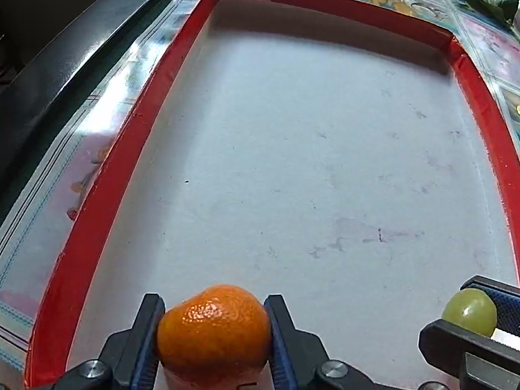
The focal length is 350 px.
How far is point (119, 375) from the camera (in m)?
0.07
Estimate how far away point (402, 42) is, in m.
0.22
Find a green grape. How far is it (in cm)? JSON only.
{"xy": [470, 310], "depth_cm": 9.1}
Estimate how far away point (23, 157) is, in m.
0.18
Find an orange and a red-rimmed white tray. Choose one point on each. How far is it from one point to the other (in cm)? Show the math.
Orange: at (212, 340), depth ≈ 8.6 cm
Red-rimmed white tray: at (321, 150), depth ≈ 17.2 cm
Gap across the image ≈ 8.7 cm
Depth gap = 17.2 − 8.6 = 8.6 cm
Straight-line distance = √(gap across the image² + depth gap²) = √(8.7² + 8.6²) = 12.2 cm
